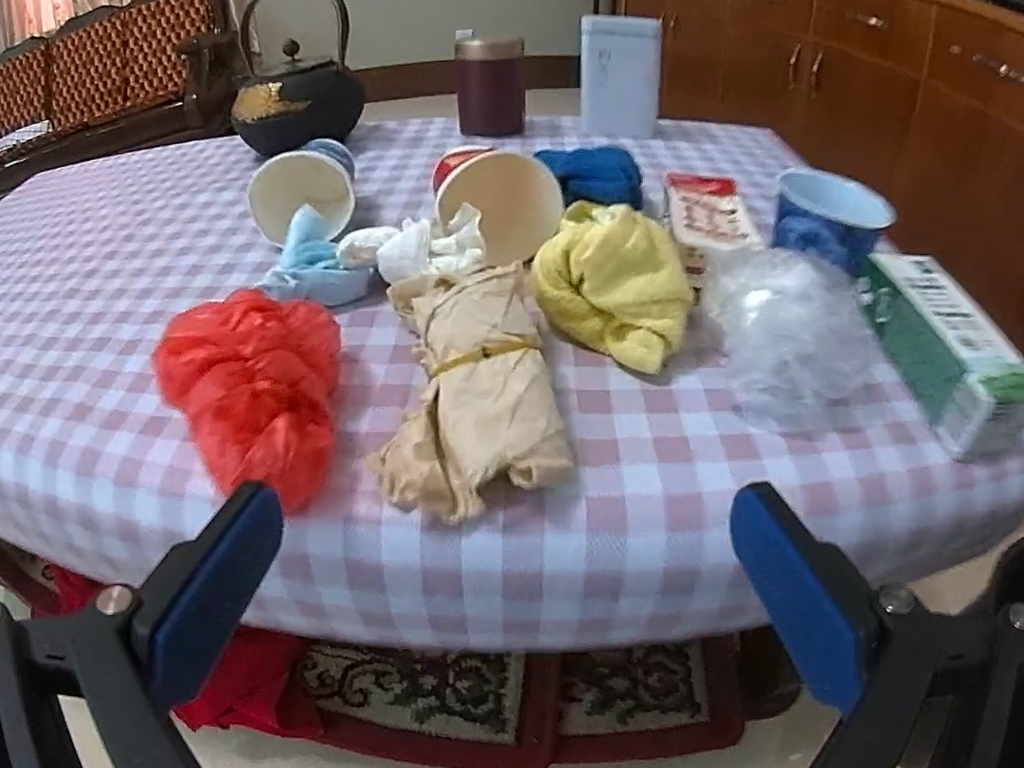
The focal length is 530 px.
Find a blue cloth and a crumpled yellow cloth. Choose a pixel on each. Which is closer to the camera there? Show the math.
Blue cloth: pixel (592, 176), depth ≈ 31.7 cm
Crumpled yellow cloth: pixel (618, 284), depth ≈ 22.9 cm
Compare the depths: 22.9 < 31.7
Answer: crumpled yellow cloth
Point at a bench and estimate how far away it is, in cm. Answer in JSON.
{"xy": [85, 85], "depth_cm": 180.3}
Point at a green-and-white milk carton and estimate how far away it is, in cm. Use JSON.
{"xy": [953, 341], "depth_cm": 18.5}
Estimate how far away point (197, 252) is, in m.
0.351
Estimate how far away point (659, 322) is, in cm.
22.8
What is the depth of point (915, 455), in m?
0.182
